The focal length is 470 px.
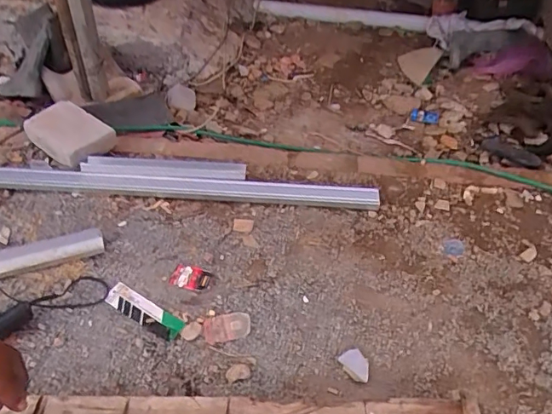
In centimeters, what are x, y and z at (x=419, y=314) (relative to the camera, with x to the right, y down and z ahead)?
(41.6, 31.2, 137.4)

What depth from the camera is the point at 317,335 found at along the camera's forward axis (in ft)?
4.33

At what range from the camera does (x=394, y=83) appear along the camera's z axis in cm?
220.8

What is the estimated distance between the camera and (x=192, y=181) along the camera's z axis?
1580mm

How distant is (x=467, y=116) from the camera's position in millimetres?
2180

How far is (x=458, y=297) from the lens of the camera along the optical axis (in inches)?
56.83

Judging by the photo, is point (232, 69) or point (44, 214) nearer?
point (44, 214)

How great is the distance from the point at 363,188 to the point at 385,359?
1.934 ft

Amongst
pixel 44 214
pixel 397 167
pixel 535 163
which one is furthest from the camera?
pixel 535 163

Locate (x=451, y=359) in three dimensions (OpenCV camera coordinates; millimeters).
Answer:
(483, 420, 1309)

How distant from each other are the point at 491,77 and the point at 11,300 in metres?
2.28

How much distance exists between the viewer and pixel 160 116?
1804 mm

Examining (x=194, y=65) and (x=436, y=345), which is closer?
(x=436, y=345)

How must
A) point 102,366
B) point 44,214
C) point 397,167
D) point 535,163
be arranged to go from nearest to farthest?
1. point 102,366
2. point 44,214
3. point 397,167
4. point 535,163

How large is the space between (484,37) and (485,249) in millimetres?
1417

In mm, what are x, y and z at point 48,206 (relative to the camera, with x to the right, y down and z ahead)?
(-727, -1, 1514)

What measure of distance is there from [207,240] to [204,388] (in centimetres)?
44.9

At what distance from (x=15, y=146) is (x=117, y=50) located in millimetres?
543

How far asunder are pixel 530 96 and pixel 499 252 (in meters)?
1.05

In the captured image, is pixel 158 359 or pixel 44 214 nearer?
pixel 158 359

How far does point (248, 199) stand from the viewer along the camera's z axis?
1.56 m

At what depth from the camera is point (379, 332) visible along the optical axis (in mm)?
1327

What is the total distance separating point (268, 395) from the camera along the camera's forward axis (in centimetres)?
120.2
